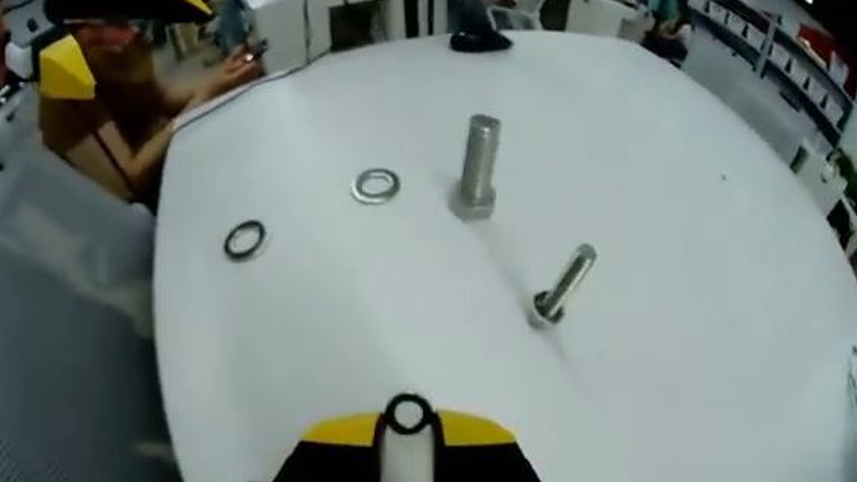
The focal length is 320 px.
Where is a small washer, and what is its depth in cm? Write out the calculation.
Position in the image: (364, 192)
Edges: (352, 186), (399, 186)
Apparent size = 399 − 352 = 47 px
Physical size ≈ 3.5 cm
Distance = focal length × physical size / apparent size = 320 × 3.5 / 47 = 23.8 cm
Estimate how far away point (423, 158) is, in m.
0.248
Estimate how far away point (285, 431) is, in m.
0.141
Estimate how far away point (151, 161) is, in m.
0.441
